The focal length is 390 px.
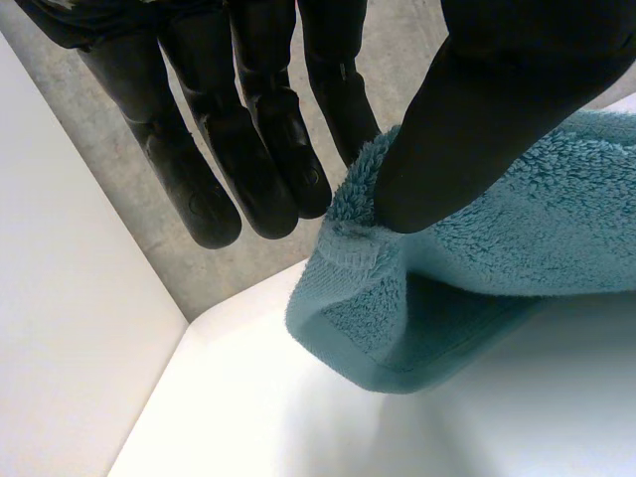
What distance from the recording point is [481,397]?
0.701 feet

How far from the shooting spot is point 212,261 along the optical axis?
652 millimetres

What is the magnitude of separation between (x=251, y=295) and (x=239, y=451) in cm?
35.0

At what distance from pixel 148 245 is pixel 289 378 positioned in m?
0.412

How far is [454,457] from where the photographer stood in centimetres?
19.0

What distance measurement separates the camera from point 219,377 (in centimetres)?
40.3

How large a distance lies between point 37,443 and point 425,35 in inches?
26.58

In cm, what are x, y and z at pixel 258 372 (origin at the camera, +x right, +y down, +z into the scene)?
(-5.7, 12.3, 36.9)

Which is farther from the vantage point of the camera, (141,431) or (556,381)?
(141,431)

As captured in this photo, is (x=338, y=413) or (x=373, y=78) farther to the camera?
(x=373, y=78)

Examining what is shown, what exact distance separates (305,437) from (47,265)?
1.096 feet

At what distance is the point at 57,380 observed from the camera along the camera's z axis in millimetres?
344

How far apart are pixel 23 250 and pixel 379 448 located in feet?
1.273

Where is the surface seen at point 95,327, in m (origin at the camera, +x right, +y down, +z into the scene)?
(-0.247, 0.095, 0.429)

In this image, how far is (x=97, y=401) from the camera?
0.374 meters

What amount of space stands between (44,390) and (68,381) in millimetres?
28

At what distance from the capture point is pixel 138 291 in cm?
55.6

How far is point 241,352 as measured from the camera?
430mm

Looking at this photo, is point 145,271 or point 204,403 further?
point 145,271

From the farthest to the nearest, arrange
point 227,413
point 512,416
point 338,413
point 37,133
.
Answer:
point 37,133 > point 227,413 > point 338,413 > point 512,416

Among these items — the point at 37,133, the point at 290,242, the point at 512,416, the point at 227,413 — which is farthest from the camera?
the point at 290,242

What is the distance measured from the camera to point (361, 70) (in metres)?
0.599

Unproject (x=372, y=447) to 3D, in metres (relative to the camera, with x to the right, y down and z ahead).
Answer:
(0.030, 0.117, 0.221)
